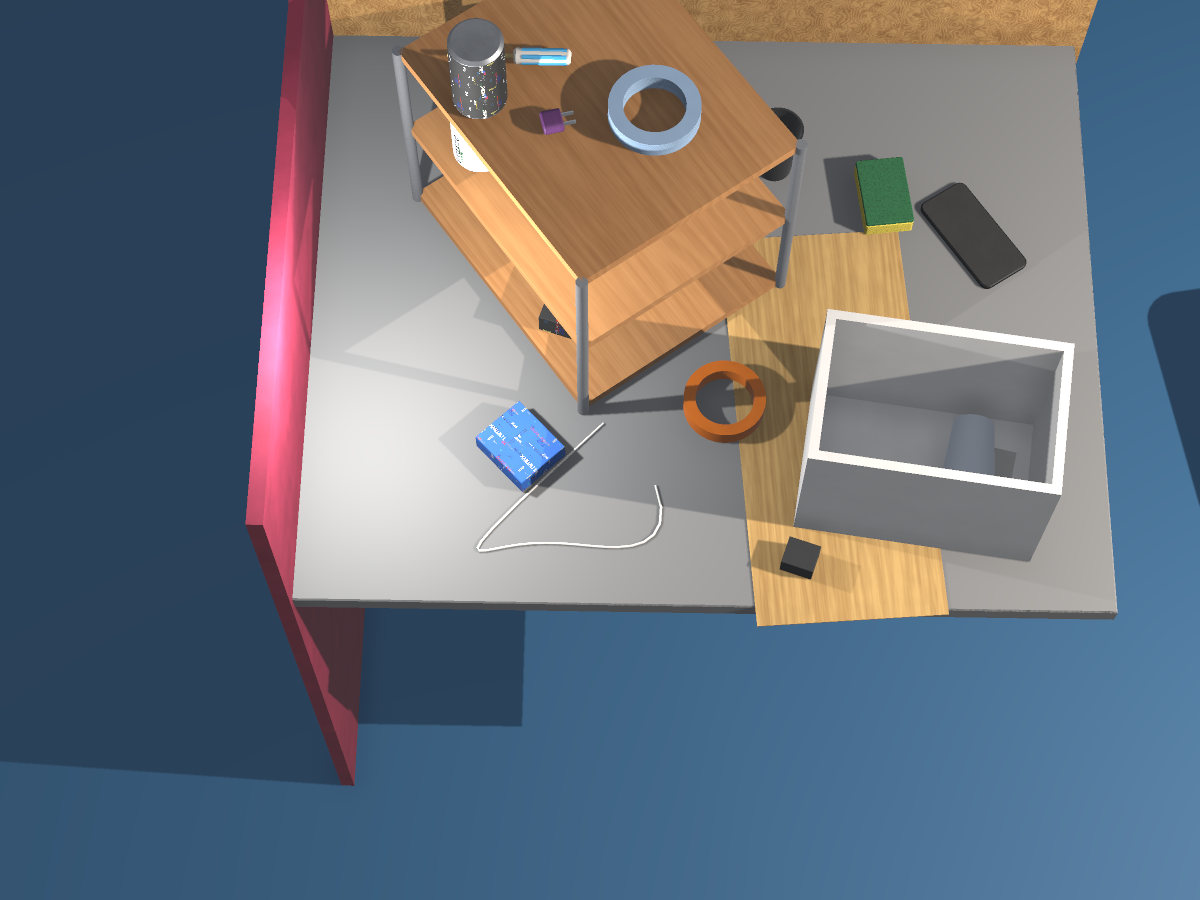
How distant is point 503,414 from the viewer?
3011 millimetres

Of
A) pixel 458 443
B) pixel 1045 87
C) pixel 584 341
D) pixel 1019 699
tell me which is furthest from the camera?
pixel 1019 699

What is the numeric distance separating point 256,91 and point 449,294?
1249 millimetres

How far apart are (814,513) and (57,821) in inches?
56.37

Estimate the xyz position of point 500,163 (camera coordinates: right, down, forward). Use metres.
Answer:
(-0.118, -0.339, 2.780)

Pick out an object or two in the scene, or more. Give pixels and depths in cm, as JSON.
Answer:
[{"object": "block", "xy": [800, 557], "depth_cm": 293.2}]

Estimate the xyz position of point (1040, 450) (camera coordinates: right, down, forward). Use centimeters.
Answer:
(54.7, 0.1, 292.1)

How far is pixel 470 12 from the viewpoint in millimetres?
2865

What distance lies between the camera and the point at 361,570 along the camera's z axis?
9.700 ft

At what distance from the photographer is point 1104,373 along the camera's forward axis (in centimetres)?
398.6

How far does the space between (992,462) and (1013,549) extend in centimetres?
11.3

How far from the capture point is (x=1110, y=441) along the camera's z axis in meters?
3.936

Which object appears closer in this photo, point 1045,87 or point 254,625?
point 1045,87

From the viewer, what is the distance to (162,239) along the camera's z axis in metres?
4.087

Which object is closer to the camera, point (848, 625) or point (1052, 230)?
point (1052, 230)

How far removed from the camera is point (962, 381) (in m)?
2.951

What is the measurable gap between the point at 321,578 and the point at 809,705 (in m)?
1.080

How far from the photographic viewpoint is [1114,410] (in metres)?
3.958
